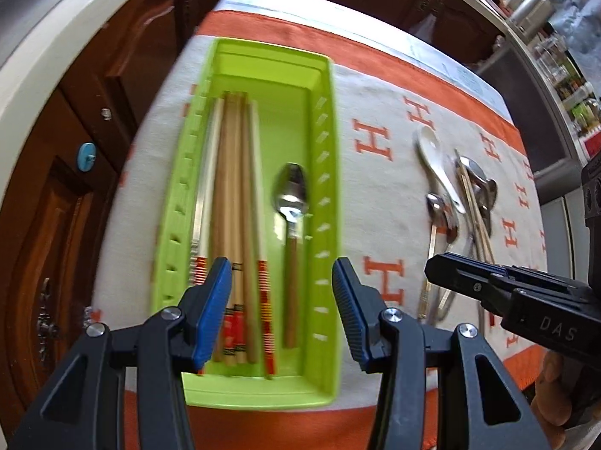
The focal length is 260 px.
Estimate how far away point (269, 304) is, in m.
0.19
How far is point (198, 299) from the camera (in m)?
0.09
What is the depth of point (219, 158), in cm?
21.6
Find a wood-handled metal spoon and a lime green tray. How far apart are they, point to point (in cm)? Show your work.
Wood-handled metal spoon: pixel (290, 197), depth: about 20.9 cm
Lime green tray: pixel (288, 82), depth: about 26.3 cm
Gap in the image plane: about 12.5 cm
Depth gap = 26.3 - 20.9 = 5.4 cm
Straight-line distance = sqrt(gap in the image plane^2 + depth gap^2) = sqrt(12.5^2 + 5.4^2) = 13.6 cm
